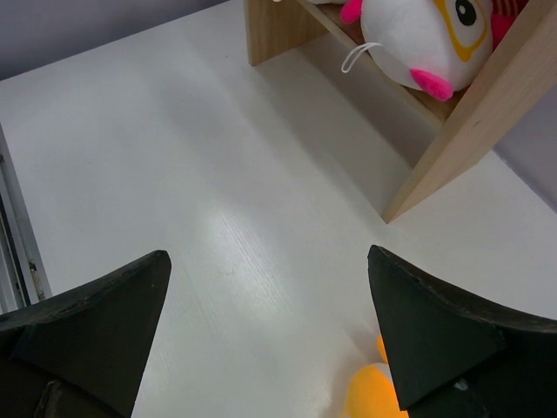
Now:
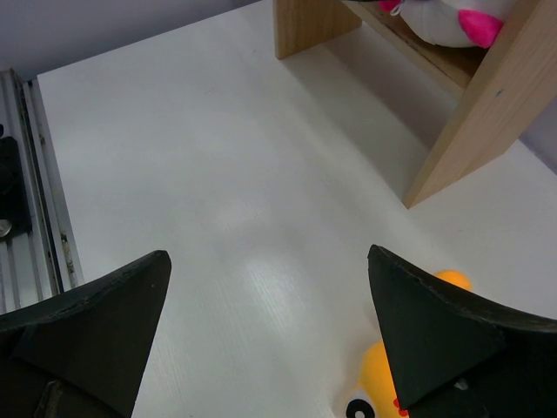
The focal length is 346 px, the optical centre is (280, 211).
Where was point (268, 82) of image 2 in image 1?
[242, 91]
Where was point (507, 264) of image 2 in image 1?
[482, 276]
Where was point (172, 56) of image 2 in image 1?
[139, 62]
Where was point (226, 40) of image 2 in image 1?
[196, 44]
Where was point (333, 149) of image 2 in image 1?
[311, 162]
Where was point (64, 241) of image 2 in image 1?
[33, 270]
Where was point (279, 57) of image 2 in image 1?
[253, 64]
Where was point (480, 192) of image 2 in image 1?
[456, 203]
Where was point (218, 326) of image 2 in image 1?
[203, 354]
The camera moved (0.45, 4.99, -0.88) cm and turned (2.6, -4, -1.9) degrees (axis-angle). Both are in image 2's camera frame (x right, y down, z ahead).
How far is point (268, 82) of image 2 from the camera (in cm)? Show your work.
Match in image 1: (242, 91)
Lens distortion: small
With the camera's turn undone = (242, 91) rotated by (-2.6, 4, 1.9) degrees = (270, 108)
Disparity in y = 108 − 82 = 26 px
Pixels from centre = 108 − 211 = -103 px
Depth = (focal length × move down − pixels from centre × move ahead) / disparity = (346 × 4.99 − (-103) × (-0.88)) / 26 = (1726.54 − 90.64) / 26 = 1635.9 / 26 = 62.9 cm
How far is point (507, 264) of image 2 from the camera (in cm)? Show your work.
Match in image 1: (482, 276)
Lens distortion: small
With the camera's turn undone = (482, 276) rotated by (-2.6, 4, 1.9) degrees = (515, 303)
Disparity in y = 303 − 264 = 39 px
Pixels from centre = 303 − 211 = 92 px
Depth = (focal length × move down − pixels from centre × move ahead) / disparity = (346 × 4.99 − 92 × (-0.88)) / 39 = (1726.54 − (-80.96)) / 39 = 1807.5 / 39 = 46.3 cm
